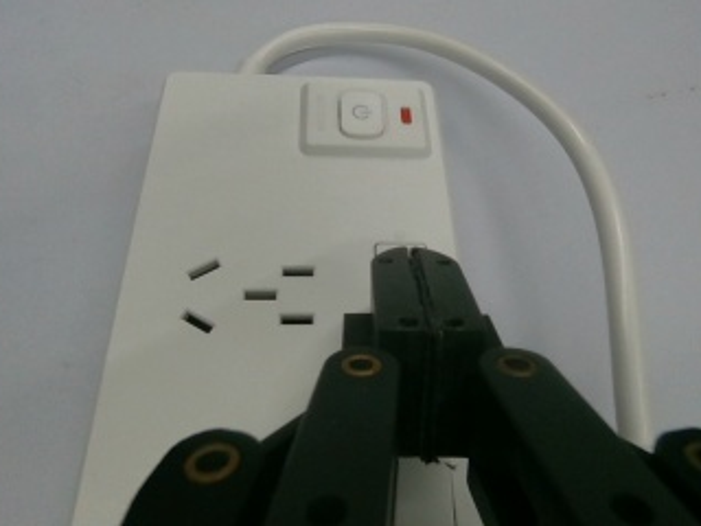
Point to the switch button, then give the depth in cm. (360, 112), 14.3 centimetres
From the spot at pixel (44, 430), how far is the spot at pixel (590, 172)? My estimate is 15.8 centimetres.
